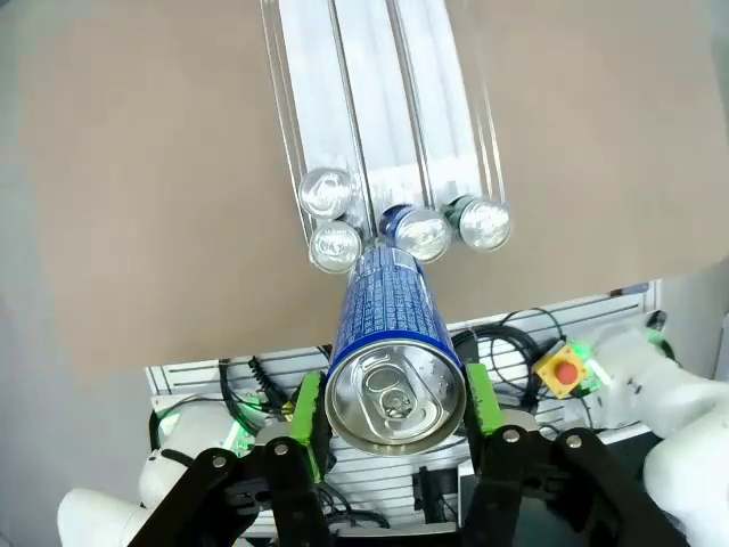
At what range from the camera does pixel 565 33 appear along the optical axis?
0.45 meters

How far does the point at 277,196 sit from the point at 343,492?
0.64 metres

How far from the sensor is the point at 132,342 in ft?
1.90

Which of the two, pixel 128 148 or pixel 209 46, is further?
pixel 128 148

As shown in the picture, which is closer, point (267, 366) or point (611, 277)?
point (611, 277)

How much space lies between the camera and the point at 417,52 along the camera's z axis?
1.524ft

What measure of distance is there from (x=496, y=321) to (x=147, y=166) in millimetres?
619

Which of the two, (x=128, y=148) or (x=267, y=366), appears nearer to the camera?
(x=128, y=148)

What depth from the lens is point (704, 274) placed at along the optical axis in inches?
55.79

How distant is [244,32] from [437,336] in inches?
20.01

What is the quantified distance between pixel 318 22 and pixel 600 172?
431 millimetres

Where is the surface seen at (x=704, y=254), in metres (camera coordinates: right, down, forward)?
(0.564, -0.040, 0.516)

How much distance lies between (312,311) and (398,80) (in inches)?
12.74

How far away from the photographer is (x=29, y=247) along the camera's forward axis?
149.9cm

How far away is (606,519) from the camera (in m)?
0.08

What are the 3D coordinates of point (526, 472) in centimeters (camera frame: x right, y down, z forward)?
(4.5, 5.4, 10.0)

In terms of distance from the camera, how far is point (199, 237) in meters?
0.54

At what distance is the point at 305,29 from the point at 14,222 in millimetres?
1904

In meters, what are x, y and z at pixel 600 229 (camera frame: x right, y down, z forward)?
(0.335, -0.070, 0.516)

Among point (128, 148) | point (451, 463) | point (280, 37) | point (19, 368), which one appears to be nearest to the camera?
point (280, 37)

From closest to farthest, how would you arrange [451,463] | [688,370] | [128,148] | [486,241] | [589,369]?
[486,241]
[128,148]
[589,369]
[451,463]
[688,370]

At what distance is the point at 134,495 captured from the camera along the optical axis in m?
1.78

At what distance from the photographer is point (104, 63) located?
47.7 cm
